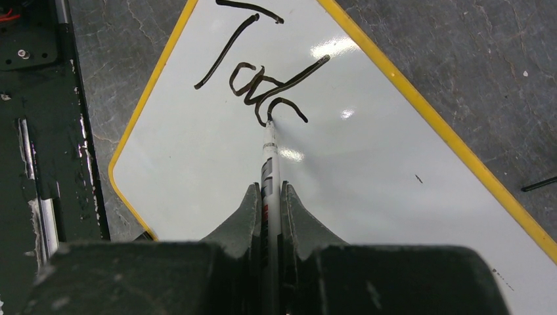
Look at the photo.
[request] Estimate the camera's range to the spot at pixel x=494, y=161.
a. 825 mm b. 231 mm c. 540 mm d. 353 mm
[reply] d. 353 mm
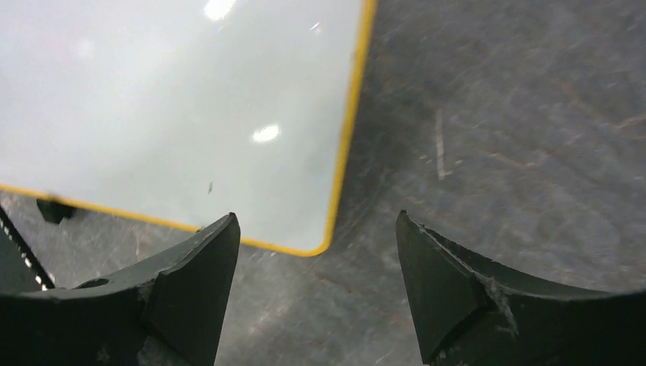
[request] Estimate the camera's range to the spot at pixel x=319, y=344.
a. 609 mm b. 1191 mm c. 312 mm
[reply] c. 312 mm
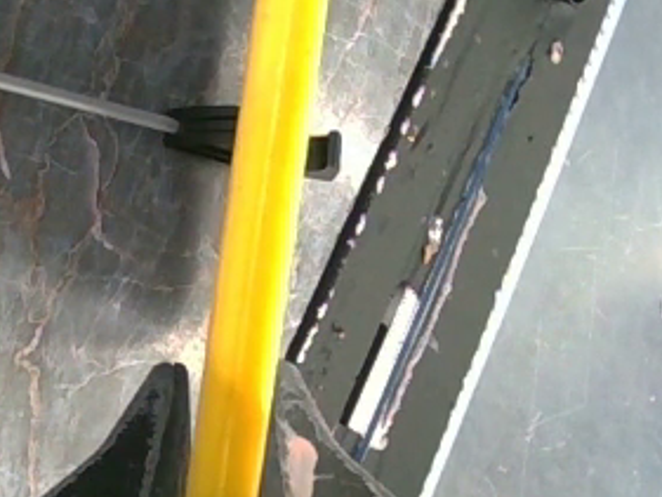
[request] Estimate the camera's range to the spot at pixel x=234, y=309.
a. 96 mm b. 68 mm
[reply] a. 96 mm
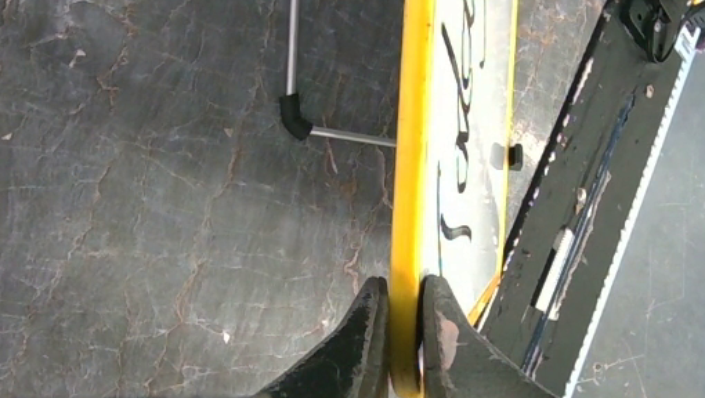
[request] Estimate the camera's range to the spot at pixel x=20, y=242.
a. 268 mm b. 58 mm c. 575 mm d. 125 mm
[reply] a. 268 mm
